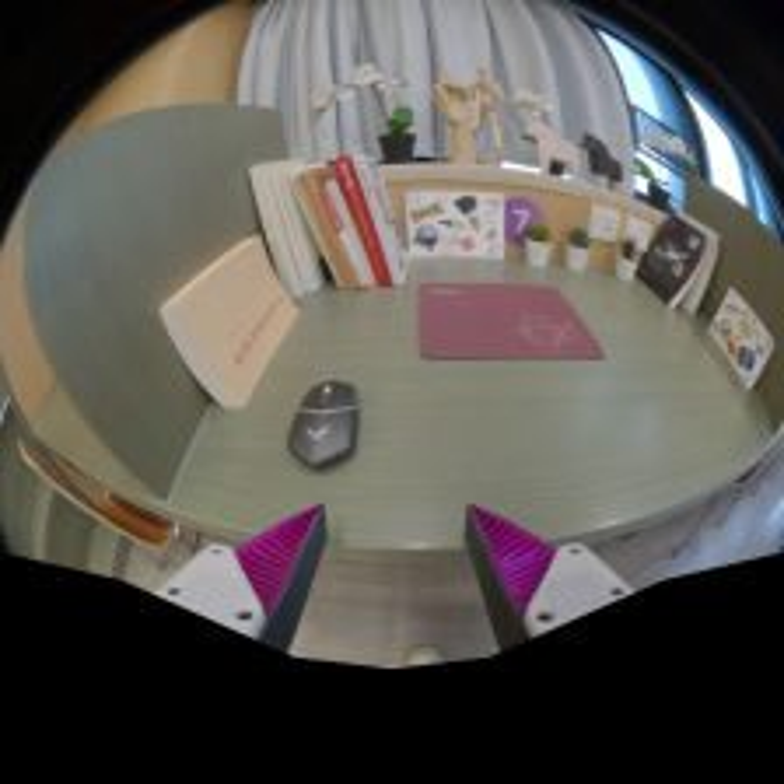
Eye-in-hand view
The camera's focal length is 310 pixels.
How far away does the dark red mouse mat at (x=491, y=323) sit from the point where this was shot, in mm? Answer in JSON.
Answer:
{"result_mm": 416}
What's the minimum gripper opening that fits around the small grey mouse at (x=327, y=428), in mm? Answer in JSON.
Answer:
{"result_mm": 64}
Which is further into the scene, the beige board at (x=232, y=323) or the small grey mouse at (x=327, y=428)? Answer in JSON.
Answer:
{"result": "beige board"}
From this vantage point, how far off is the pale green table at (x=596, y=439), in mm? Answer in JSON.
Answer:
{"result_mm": 261}
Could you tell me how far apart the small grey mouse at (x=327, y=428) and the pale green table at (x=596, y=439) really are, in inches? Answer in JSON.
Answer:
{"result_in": 10.6}
